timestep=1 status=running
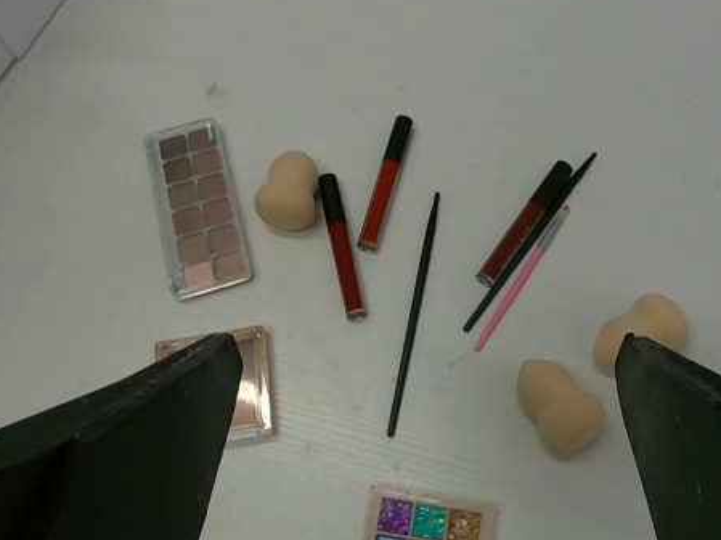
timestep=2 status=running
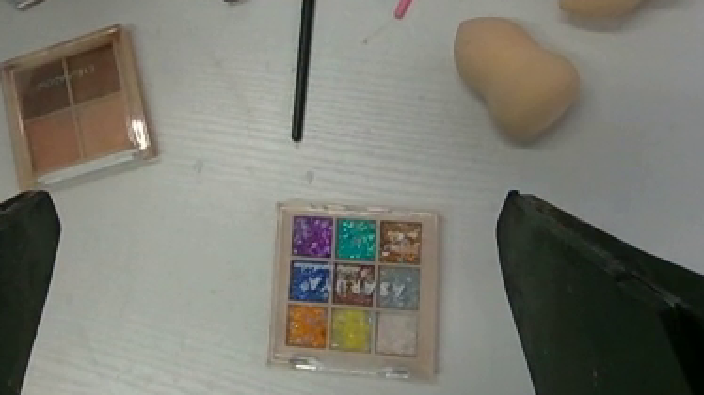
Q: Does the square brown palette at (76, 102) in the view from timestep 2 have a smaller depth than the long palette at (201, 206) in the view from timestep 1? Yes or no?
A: Yes.
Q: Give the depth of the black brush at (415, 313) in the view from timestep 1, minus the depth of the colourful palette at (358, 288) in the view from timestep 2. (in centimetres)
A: 8 centimeters.
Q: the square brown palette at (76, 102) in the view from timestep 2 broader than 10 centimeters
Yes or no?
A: No.
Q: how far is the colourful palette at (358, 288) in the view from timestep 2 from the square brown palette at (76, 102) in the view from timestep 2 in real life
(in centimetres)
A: 16 centimeters.
